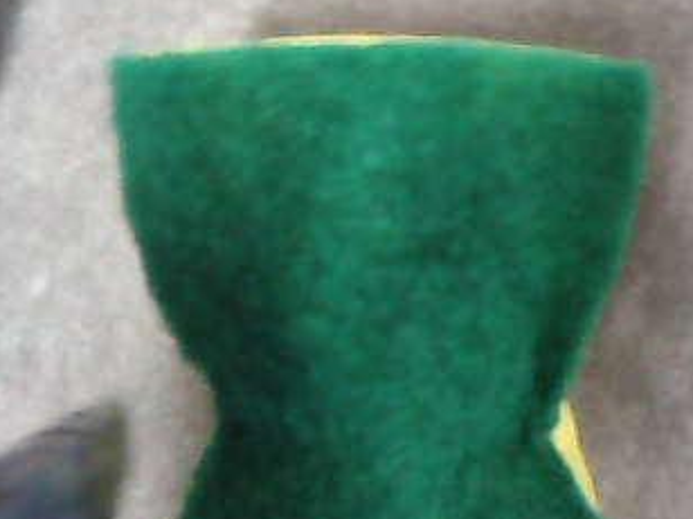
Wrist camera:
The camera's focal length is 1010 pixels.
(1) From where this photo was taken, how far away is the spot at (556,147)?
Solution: 11.8 centimeters
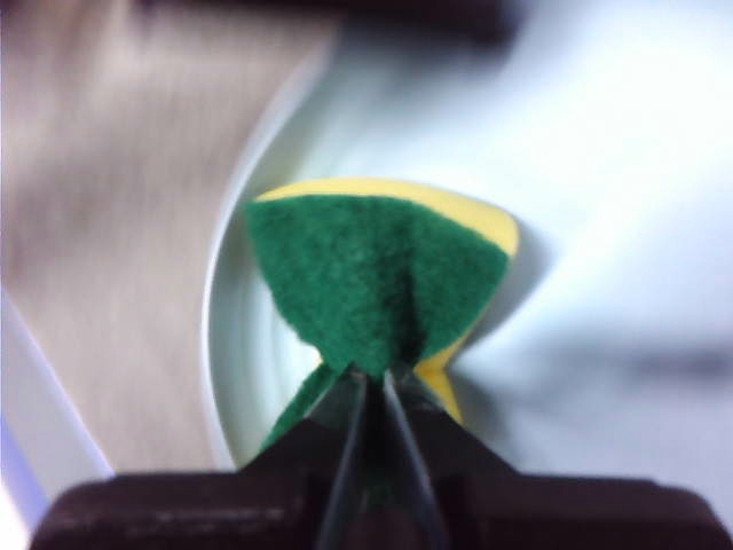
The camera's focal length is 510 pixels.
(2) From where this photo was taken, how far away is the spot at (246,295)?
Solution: 22.6 centimeters
